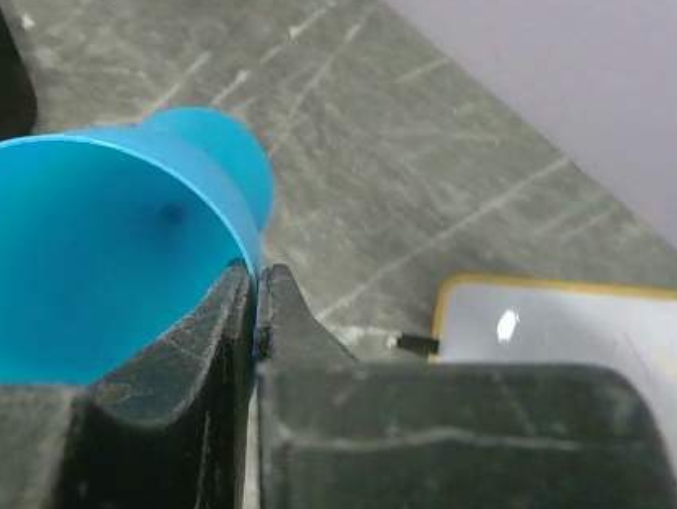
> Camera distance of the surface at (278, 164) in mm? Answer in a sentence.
The distance between the lens and the surface at (278, 164) is 568 millimeters.
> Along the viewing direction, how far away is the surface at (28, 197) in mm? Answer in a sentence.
The camera is separated from the surface at (28, 197) by 168 millimeters.
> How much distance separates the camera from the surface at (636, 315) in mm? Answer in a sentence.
The depth of the surface at (636, 315) is 474 millimeters.
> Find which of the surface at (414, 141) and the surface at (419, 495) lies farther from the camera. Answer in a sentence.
Of the surface at (414, 141) and the surface at (419, 495), the more remote from the camera is the surface at (414, 141).
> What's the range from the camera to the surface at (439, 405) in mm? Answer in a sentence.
From the viewpoint of this photo, the surface at (439, 405) is 35 millimeters away.
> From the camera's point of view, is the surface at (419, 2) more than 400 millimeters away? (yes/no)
Yes
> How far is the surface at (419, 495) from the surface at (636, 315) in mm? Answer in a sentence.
The distance of the surface at (419, 495) from the surface at (636, 315) is about 487 millimeters.
